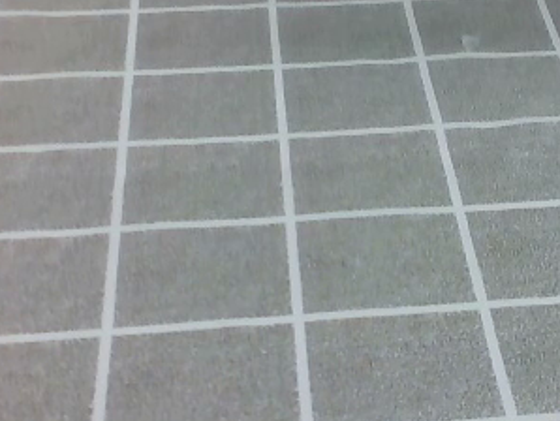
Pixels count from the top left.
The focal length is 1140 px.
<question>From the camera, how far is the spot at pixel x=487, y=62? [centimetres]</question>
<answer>37.8 centimetres</answer>
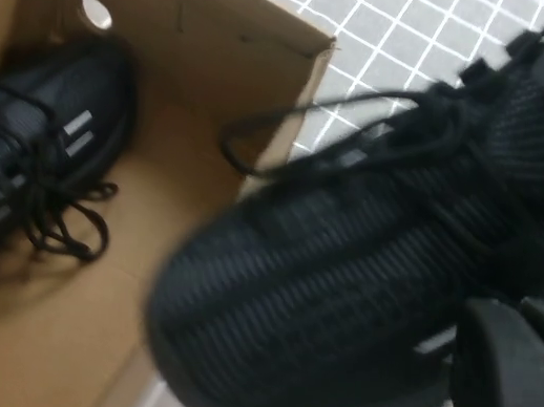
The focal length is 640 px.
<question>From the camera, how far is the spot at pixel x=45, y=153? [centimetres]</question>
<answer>37.5 centimetres</answer>
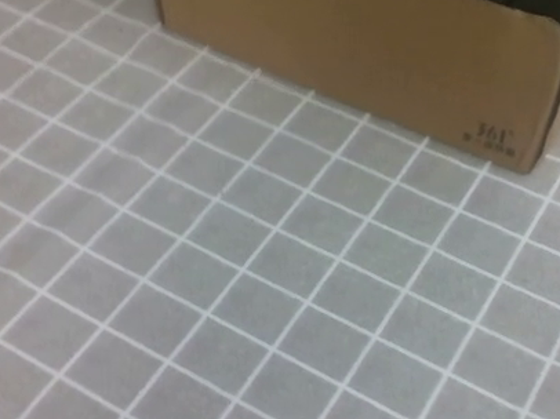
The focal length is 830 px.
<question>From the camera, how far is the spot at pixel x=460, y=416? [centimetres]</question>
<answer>45.7 centimetres</answer>
